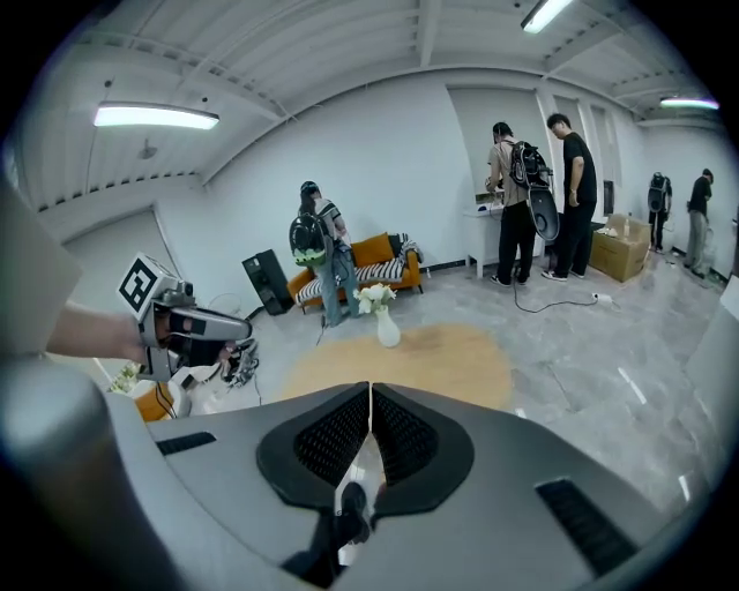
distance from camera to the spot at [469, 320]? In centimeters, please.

Around 141.1 cm.

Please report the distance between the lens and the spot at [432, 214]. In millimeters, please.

Depth: 2108 mm.

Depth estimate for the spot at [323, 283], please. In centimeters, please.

It's 171.3 cm away.

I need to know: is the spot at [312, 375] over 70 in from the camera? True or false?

false

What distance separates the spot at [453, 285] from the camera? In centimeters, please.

That's 198.8 cm.

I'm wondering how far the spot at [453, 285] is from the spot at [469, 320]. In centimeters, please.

My estimate is 68.4 cm.

